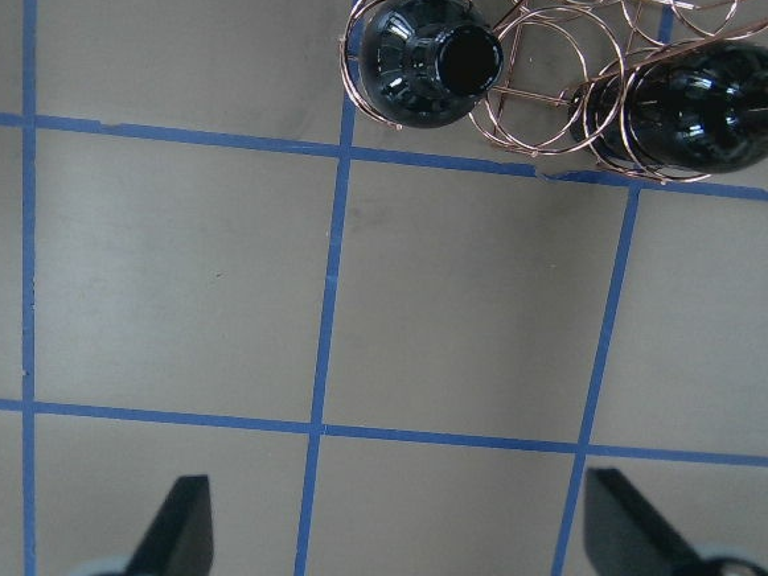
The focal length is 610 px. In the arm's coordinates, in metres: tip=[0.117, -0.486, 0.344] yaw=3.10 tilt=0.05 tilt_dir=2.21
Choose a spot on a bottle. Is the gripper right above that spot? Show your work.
Bottle: pixel (431, 57)
Where the gripper would land: (348, 264)
Gap right in the picture ≈ 0.026 m
Gap up in the picture ≈ 0.121 m
Picture right, in the arm's axes = (cos(yaw), sin(yaw)) = (cos(3.10), sin(3.10)) = (-0.999, 0.042)
Picture up, in the arm's axes = (-sin(yaw), cos(yaw)) = (-0.042, -0.999)
Move = gap right * picture right + gap up * picture up = 0.026 * (-0.999, 0.042) + 0.121 * (-0.042, -0.999) = (-0.031, -0.120) m
New position = tip + move = (0.117, -0.486) + (-0.031, -0.120) = (0.086, -0.606) m
Distance to move = sqrt((-0.031)^2 + (-0.120)^2) = 0.124 m
Lined up (within 0.02 m)? 0.124 >= 0.02, so no
